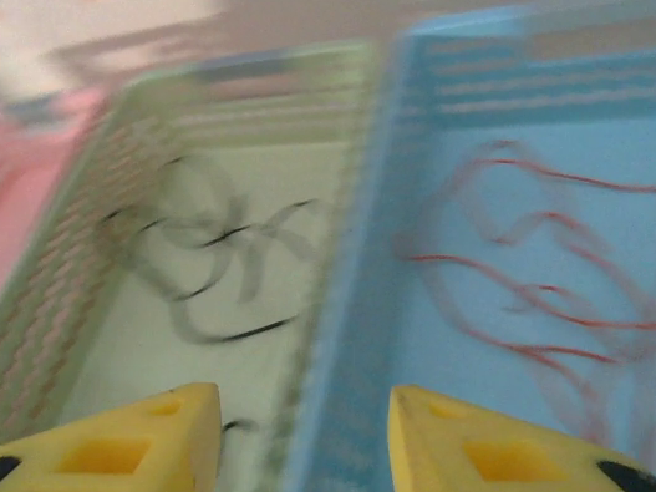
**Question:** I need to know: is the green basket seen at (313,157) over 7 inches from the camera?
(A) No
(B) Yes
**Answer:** B

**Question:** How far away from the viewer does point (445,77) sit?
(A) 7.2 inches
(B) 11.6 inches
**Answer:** B

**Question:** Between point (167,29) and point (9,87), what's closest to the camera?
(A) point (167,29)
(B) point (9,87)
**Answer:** A

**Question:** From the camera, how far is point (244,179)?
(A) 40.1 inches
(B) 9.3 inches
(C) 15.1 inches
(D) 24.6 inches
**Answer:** C

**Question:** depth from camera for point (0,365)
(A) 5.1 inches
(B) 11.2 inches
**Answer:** B

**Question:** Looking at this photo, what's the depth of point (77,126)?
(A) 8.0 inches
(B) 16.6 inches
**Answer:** B

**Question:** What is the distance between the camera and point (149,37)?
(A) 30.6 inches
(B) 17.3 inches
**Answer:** B

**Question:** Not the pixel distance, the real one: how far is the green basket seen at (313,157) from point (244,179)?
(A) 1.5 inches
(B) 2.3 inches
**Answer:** B

